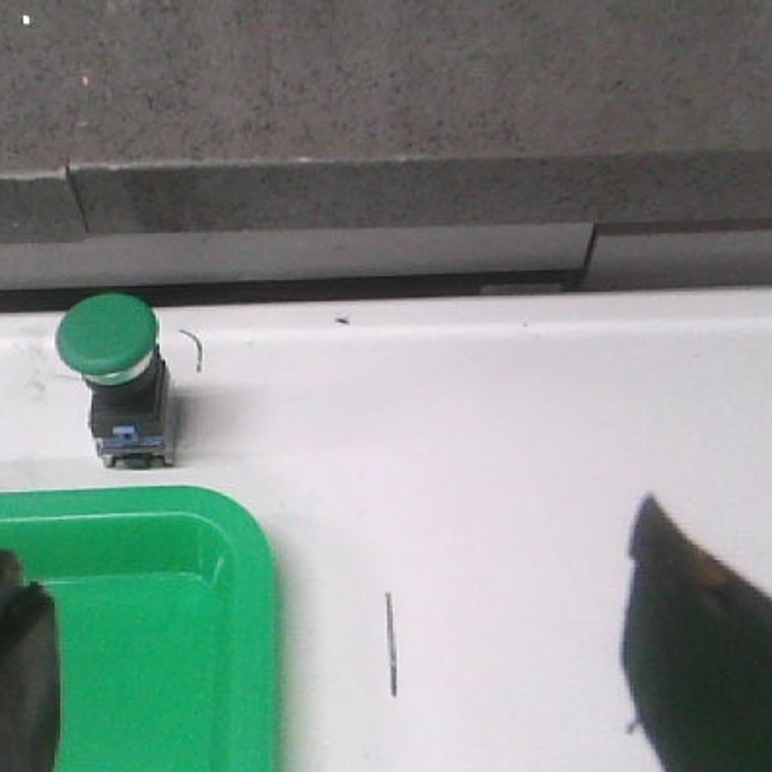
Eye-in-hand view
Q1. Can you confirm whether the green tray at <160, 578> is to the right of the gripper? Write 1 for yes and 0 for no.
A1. 0

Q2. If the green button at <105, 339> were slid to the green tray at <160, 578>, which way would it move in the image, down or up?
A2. down

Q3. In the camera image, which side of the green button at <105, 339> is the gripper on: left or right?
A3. right

